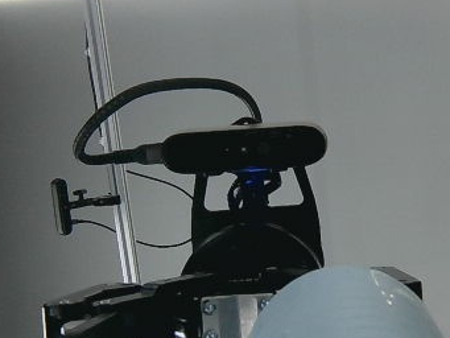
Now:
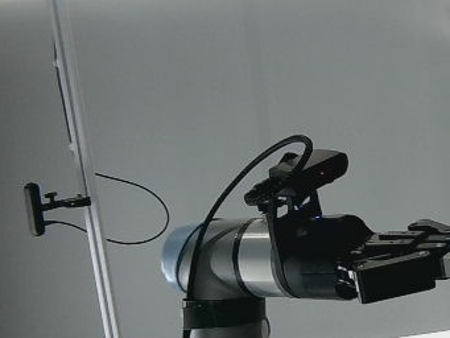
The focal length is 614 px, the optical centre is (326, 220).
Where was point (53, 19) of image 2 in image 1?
[86, 7]
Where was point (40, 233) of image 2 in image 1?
[66, 232]
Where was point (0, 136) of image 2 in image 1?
[51, 139]
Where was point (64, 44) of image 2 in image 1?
[96, 33]
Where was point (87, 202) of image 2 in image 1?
[117, 201]
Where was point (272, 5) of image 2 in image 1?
[327, 5]
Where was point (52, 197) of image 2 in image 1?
[81, 195]
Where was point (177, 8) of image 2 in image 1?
[229, 9]
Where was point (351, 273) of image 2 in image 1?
moved
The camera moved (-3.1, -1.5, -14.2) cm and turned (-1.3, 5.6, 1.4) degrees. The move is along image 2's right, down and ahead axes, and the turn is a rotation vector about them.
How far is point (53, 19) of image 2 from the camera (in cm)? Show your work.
Same point in image 1: (86, 7)
Lens distortion: small
Corrected for the turn = (86, 7) rotated by (1.3, -5.6, -1.4) degrees = (6, -12)
Disparity in x = 6 - 53 = -47 px
Pixels from centre = 6 - 326 = -320 px
Depth = (focal length * move right - pixels from centre * move ahead) / disparity = (614 * (-3.1) - (-320) * (-14.2)) / (-47) = (-1903.4 - 4544) / (-47) = -6447.4 / (-47) = 137.2 cm
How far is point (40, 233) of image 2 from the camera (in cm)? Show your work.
Same point in image 1: (66, 232)
Lens distortion: small
Corrected for the turn = (66, 232) rotated by (1.3, -5.6, -1.4) degrees = (-8, 226)
Disparity in x = -8 - 40 = -48 px
Pixels from centre = -8 - 326 = -334 px
Depth = (focal length * move right - pixels from centre * move ahead) / disparity = (614 * (-3.1) - (-334) * (-14.2)) / (-48) = (-1903.4 - 4742.8) / (-48) = -6646.2 / (-48) = 138.5 cm
